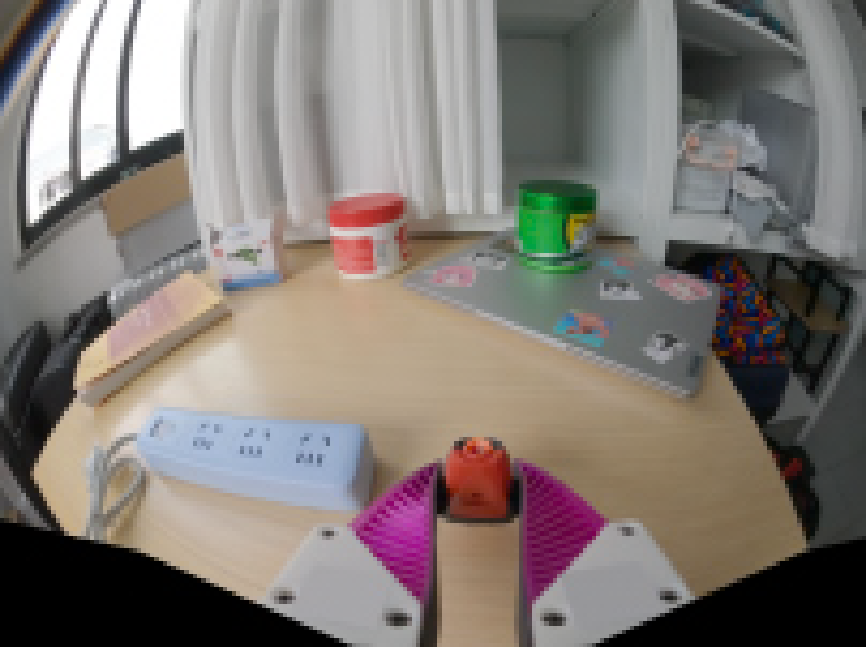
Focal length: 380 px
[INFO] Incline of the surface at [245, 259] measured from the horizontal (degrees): 82
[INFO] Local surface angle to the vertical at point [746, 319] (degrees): 62
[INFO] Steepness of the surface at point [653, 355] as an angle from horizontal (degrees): 1
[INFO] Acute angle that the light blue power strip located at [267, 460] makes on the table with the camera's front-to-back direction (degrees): 84
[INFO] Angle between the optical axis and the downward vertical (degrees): 58
